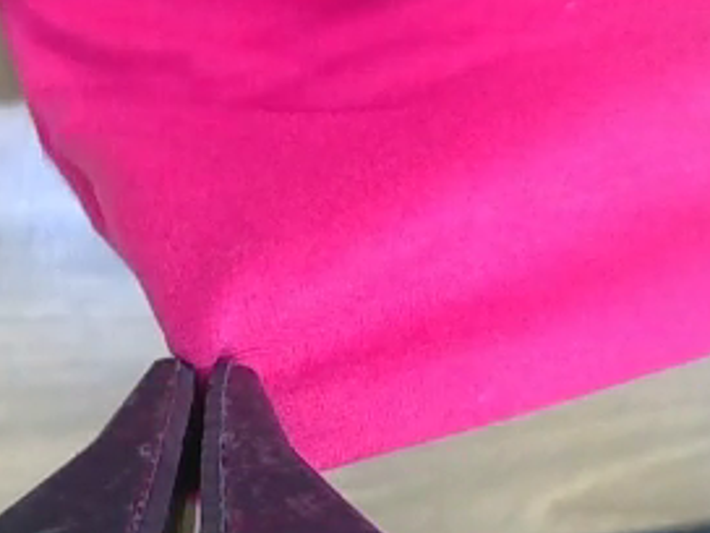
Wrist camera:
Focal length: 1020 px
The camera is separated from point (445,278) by 15.0 cm.
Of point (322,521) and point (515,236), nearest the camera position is point (322,521).
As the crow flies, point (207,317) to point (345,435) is 2.8 cm.
